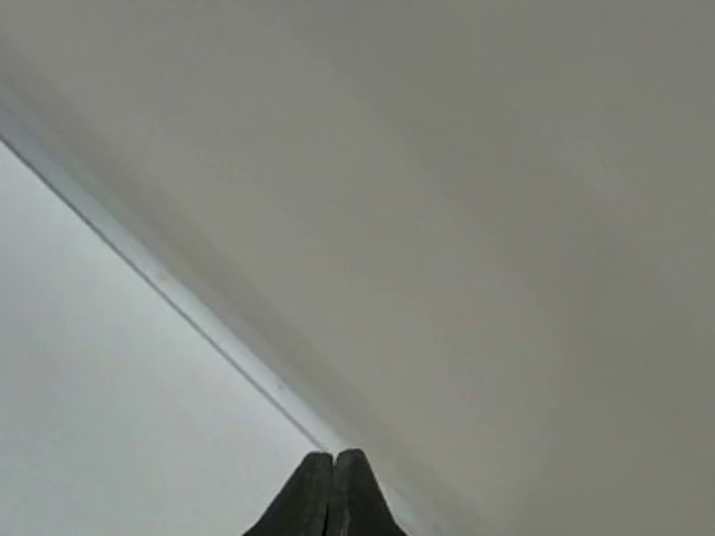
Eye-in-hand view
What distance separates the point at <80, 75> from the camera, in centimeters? Roughly 60.1 cm from the viewpoint.
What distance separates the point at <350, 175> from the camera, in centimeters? Roughly 56.1 cm from the viewpoint.
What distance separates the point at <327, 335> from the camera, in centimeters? Roughly 65.1 cm from the viewpoint.
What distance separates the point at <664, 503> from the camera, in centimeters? Roughly 62.0 cm from the viewpoint.
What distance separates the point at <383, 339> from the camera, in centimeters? Roughly 63.2 cm from the viewpoint.
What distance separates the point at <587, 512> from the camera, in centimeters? Roughly 65.4 cm from the viewpoint.
